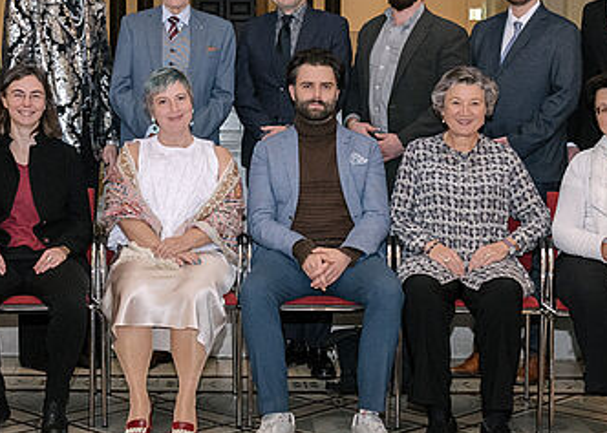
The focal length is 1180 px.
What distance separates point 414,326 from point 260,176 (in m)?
0.99

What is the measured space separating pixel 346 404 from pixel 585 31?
219 centimetres

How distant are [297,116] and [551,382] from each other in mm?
1656

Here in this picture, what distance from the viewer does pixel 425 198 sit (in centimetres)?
542

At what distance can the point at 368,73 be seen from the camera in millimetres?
5967

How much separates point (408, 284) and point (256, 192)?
83cm

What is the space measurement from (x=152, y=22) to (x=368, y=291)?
1.77 m

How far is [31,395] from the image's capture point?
19.6 feet

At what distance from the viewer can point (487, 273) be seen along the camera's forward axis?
5.27 m

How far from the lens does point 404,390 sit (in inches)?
229

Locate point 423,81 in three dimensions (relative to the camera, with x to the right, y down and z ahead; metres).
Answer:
(0.58, -0.66, 5.79)

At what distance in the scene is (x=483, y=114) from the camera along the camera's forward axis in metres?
5.33

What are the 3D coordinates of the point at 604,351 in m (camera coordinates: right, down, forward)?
(1.30, 0.58, 5.23)

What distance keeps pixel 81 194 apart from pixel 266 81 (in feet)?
3.71

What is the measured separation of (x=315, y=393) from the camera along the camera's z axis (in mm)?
6093

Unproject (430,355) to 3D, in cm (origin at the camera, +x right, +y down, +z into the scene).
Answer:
(55, 60, 517)

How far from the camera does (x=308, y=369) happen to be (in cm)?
655

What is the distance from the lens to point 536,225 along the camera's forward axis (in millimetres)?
5357
